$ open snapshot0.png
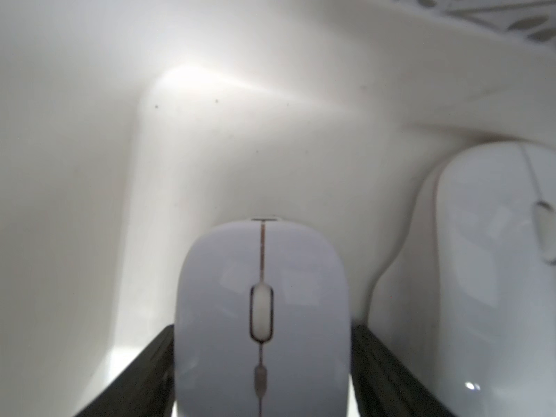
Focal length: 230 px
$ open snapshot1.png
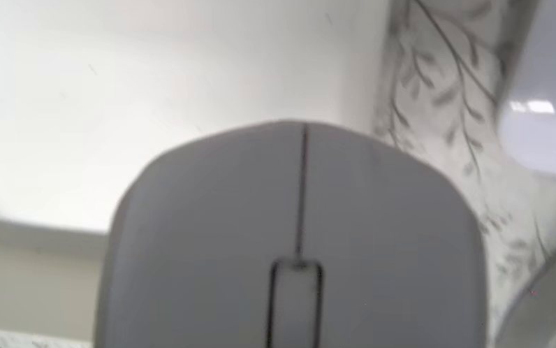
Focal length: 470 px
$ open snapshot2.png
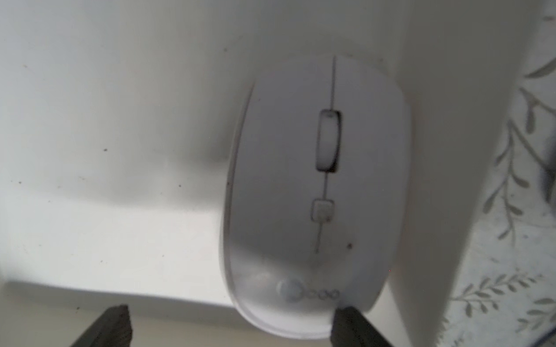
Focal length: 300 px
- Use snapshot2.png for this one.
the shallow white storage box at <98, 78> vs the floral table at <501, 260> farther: floral table
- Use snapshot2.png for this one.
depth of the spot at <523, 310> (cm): 14.7
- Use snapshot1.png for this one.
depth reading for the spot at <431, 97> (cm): 18.6
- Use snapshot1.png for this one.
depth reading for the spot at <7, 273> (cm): 21.8
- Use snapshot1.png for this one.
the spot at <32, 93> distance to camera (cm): 20.3
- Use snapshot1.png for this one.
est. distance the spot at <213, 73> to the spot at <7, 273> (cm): 12.4
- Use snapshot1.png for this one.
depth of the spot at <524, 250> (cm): 20.1
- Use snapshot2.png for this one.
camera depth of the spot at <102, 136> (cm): 10.7
